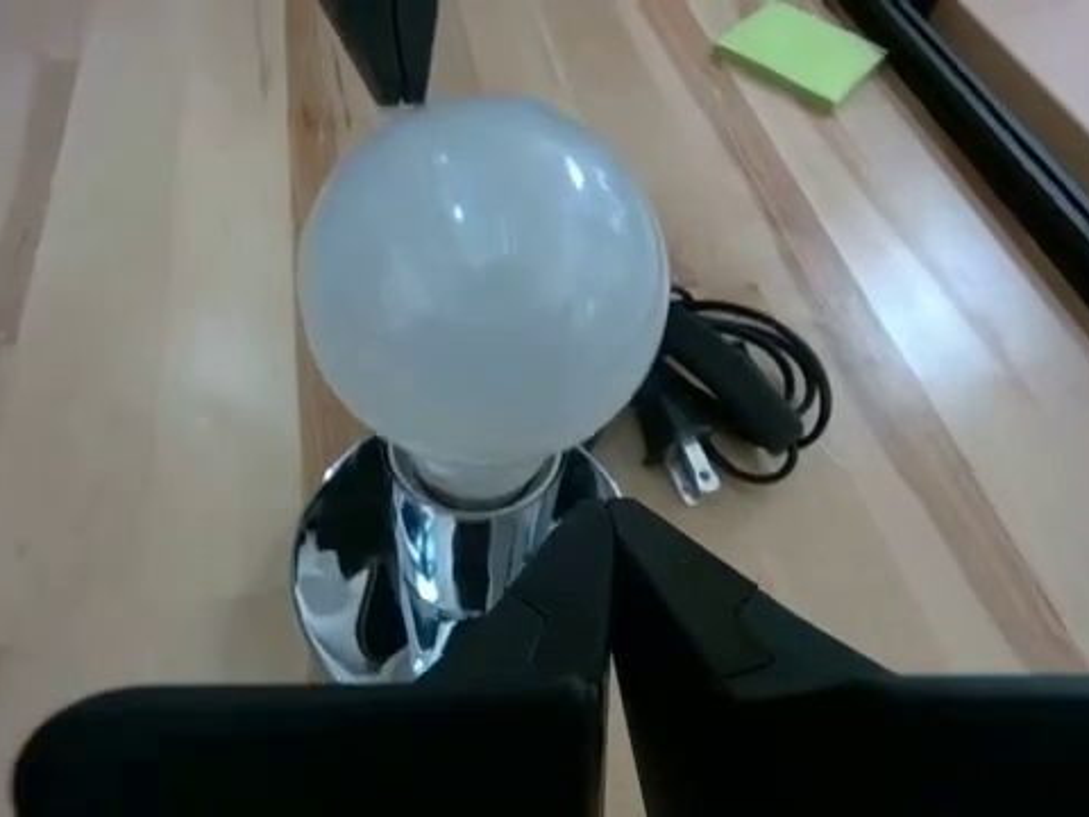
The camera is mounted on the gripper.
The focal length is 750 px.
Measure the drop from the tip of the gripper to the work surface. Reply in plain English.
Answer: I'd estimate 4.5 inches.
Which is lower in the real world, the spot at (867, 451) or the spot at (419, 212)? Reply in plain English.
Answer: It's the spot at (867, 451).
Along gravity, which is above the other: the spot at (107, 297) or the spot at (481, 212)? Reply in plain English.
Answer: It's the spot at (481, 212).
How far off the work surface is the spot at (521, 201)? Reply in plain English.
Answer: It's 5.6 inches up.
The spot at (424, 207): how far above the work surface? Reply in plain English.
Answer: It's 5.5 inches up.
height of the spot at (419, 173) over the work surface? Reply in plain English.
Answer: It's 5.6 inches up.
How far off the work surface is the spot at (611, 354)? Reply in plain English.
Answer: Its height is 5.0 inches.
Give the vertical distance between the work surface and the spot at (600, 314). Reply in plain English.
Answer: Its height is 5.1 inches.
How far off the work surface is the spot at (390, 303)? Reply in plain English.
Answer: It's 5.2 inches up.
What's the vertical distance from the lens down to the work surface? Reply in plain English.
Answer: It's 8.5 inches up.
